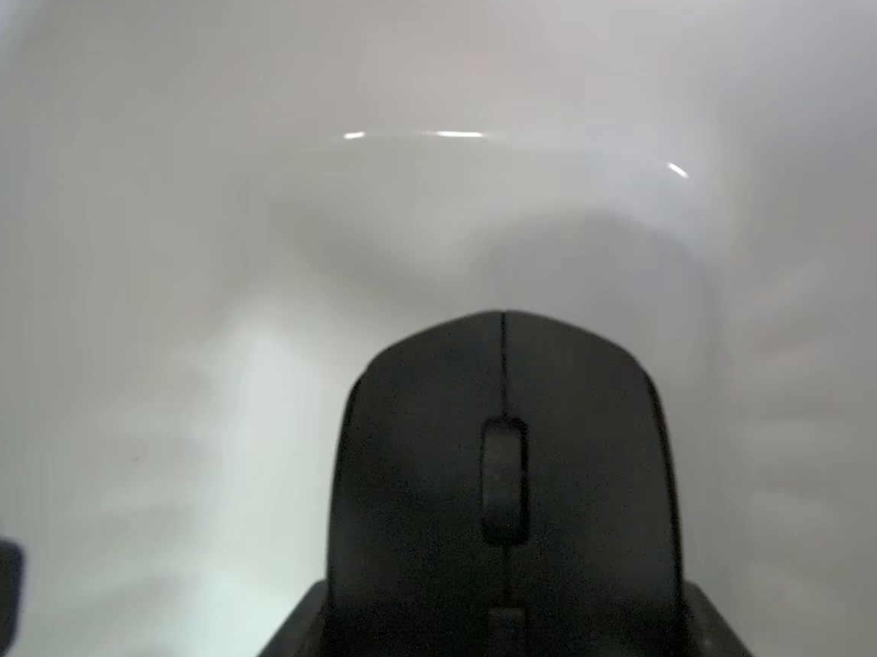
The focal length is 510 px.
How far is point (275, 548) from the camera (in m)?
0.135
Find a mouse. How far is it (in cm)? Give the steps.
Location: (505, 576)
Edges: (328, 550), (679, 550)
Apparent size = 679 - 328 = 351 px
Actual size ≈ 6.1 cm
Distance from the camera = focal length · actual size / apparent size = 510 · 6.1 / 351 = 8.9 cm
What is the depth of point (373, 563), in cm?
8.5
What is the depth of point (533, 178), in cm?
14.5
